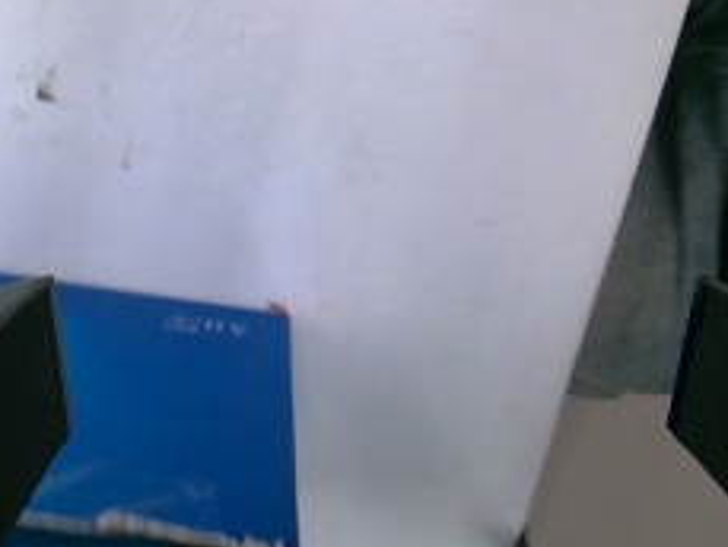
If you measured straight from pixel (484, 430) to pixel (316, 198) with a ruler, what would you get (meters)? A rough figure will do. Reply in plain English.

Taking depth into account, pixel (484, 430) and pixel (316, 198) are 0.15m apart.

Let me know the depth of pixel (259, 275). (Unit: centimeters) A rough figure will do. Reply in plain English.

In this image, the depth of pixel (259, 275) is roughly 31cm.

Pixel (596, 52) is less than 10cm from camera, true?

No

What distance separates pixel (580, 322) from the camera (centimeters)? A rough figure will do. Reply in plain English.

The distance between the lens and pixel (580, 322) is 34cm.

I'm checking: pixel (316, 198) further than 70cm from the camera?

No

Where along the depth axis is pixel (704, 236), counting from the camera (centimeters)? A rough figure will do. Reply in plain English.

In camera coordinates, pixel (704, 236) has a depth of 44cm.

